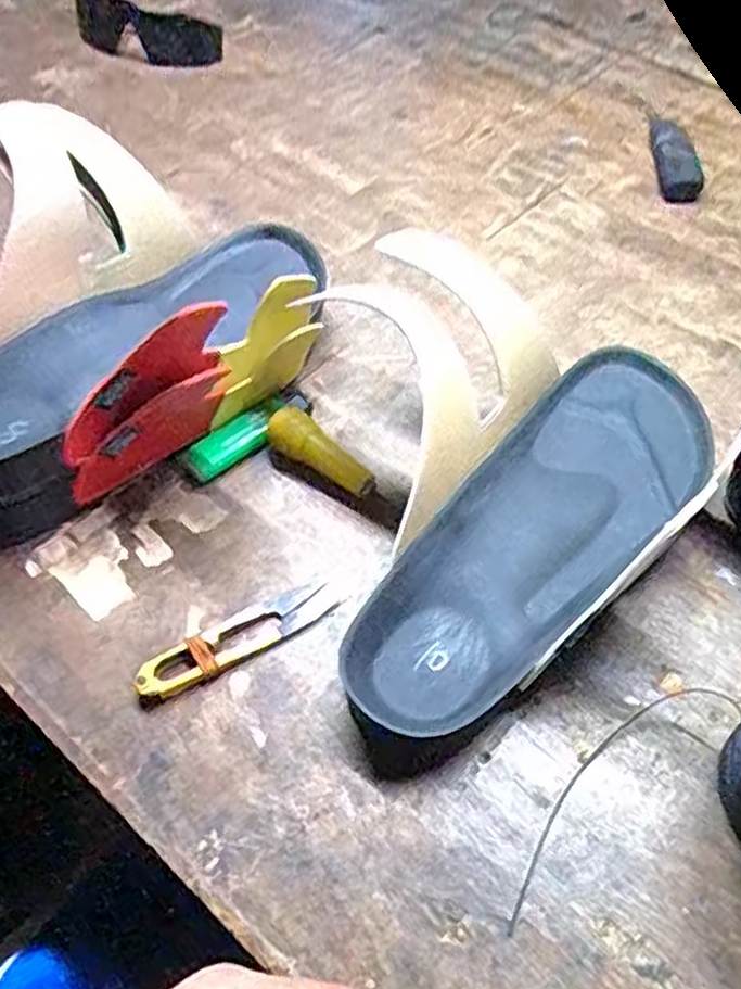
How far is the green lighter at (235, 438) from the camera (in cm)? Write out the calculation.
Opposite edges: (184, 474), (305, 397)
Physical size ≈ 8.3 cm
Size in pixels = √((305 - 184)² + (474 - 397)²) = 143 px
Focal length ≈ 760 px
Distance from the camera = focal length · physical size / size in pixels = 760 · 8.3 / 143 = 44.1 cm
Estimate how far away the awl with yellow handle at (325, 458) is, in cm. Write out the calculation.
Opposite edges: (274, 414), (395, 527)
Physical size ≈ 9.1 cm
Size in pixels = √((395 - 274)² + (527 - 414)²) = 166 px
Distance from the camera = focal length · physical size / size in pixels = 760 · 9.1 / 166 = 41.7 cm
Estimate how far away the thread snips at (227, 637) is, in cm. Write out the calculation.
Opposite edges: (134, 692), (343, 588)
Physical size ≈ 11.5 cm
Size in pixels = √((343 - 134)² + (692 - 588)²) = 233 px
Distance from the camera = focal length · physical size / size in pixels = 760 · 11.5 / 233 = 37.5 cm
